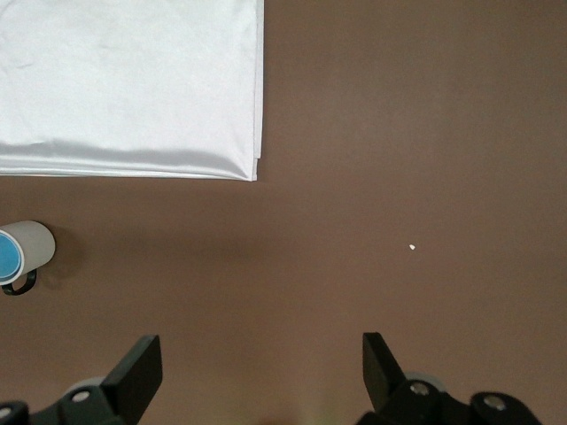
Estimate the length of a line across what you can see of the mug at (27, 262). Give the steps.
Physical size ~ 12.5 cm
Edges: (27, 220), (27, 288)
Size in pixels = 288 - 220 = 68 px
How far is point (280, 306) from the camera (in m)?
0.63
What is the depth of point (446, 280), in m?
0.61
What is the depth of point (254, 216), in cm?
60.4
